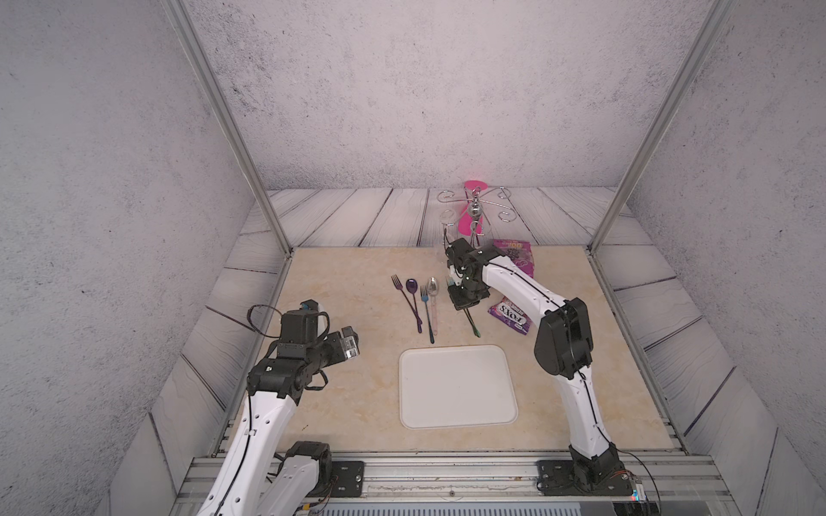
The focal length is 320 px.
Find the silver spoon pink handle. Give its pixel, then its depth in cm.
(432, 286), 109.3 cm
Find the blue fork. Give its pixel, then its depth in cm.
(424, 290), 110.0 cm
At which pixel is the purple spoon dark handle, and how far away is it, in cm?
(411, 284), 110.9 cm
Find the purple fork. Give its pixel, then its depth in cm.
(396, 280), 112.9 cm
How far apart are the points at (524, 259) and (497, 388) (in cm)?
45.4
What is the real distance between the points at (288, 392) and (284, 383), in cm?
1.6
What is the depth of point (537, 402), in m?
0.860
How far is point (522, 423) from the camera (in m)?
0.828
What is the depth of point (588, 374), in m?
0.613
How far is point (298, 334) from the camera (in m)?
0.568
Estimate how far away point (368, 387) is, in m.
0.892
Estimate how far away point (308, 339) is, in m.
0.590
